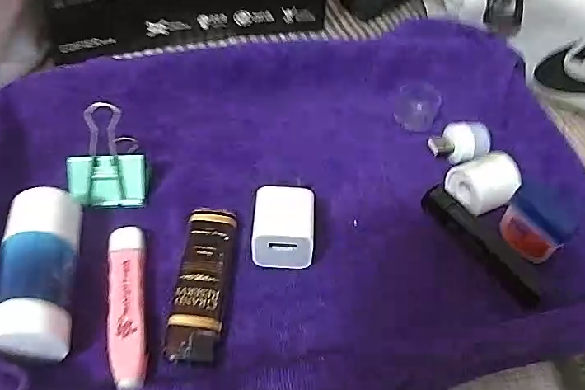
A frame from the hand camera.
Question: After setting the jaws for the purple towel at x=395, y=317 and then reaching for the white charger, is the jaw gap too narrow or too wide?
Answer: too wide

Question: Measured horizontally, which side edge of the photo is a longer distance from the purple towel at x=395, y=317: right or left?
Answer: left

